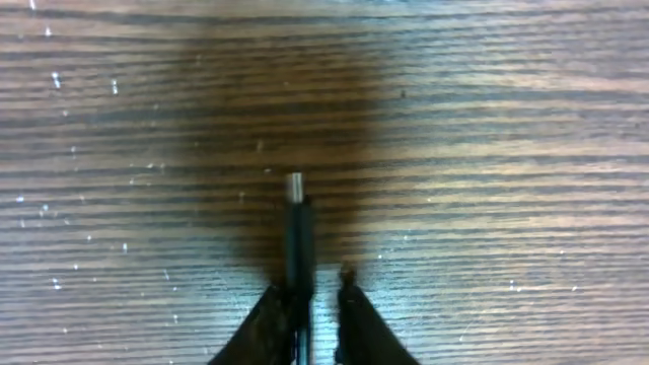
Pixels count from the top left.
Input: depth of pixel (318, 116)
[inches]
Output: About 3.2 inches from the camera.
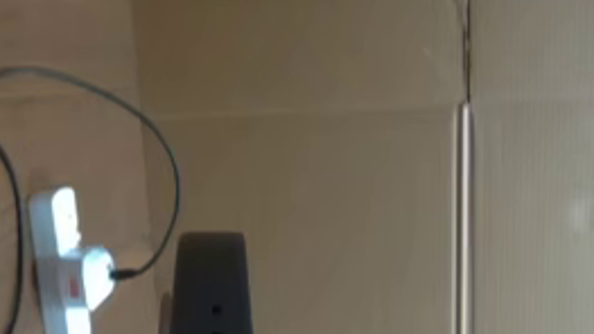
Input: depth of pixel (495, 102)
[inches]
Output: About 39.7 inches from the camera.
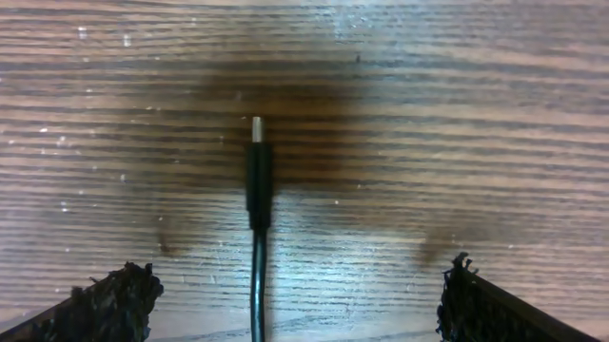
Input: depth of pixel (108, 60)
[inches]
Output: About 3.7 inches from the camera.
